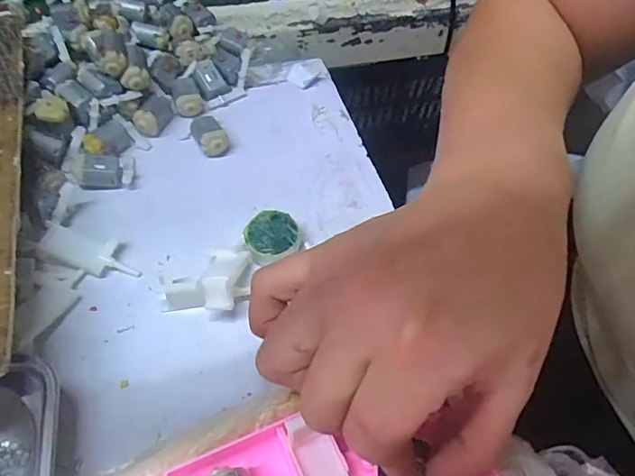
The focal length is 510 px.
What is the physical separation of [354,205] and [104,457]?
202mm

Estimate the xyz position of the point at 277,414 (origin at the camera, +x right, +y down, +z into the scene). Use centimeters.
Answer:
(-1.7, 7.4, 21.2)

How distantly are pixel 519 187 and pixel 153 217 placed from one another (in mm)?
223

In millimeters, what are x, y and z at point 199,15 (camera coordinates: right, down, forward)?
(-93, -176, 401)

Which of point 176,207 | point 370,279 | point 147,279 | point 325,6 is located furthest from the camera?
point 325,6

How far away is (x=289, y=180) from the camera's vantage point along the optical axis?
349 millimetres

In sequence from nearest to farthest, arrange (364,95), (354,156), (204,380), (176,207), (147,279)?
(204,380) → (147,279) → (176,207) → (354,156) → (364,95)

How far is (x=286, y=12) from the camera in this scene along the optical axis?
1.454ft

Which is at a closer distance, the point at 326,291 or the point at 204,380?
the point at 326,291

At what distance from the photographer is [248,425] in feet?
0.686

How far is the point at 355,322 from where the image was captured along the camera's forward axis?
0.163 metres

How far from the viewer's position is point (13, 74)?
1.059 ft

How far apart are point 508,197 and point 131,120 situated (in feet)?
0.878

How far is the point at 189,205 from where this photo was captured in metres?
0.329

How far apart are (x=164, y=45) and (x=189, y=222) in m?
0.157

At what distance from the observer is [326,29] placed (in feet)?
1.458

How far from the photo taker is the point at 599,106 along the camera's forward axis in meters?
0.320

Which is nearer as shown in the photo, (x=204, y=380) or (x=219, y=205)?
(x=204, y=380)

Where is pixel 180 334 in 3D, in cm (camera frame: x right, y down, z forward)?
(-7.4, 5.3, 27.5)

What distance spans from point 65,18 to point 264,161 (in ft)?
0.618

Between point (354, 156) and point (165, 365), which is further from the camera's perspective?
point (354, 156)

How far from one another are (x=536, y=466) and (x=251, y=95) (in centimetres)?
31.0

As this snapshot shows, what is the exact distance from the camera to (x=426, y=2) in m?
0.475
